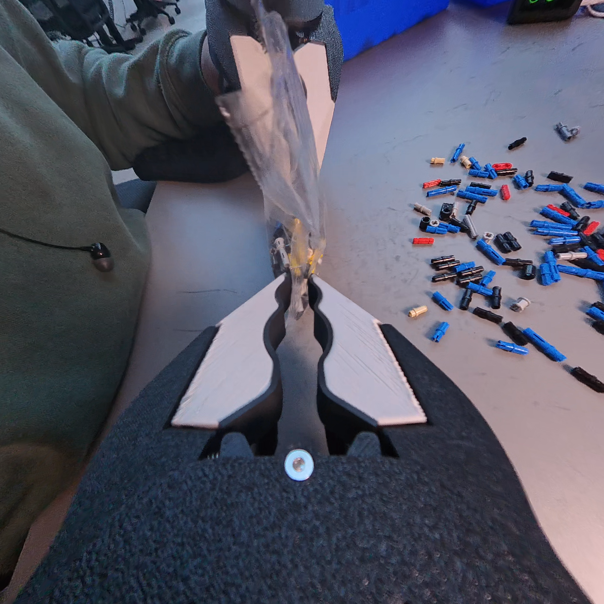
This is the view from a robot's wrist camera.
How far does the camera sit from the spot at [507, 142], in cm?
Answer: about 24.7 centimetres
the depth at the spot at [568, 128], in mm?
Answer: about 241 millimetres
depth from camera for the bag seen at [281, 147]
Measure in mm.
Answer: about 117 millimetres
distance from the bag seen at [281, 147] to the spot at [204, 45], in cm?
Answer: about 21.5 centimetres
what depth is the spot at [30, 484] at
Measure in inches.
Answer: about 5.8 inches
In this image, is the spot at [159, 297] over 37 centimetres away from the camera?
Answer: no
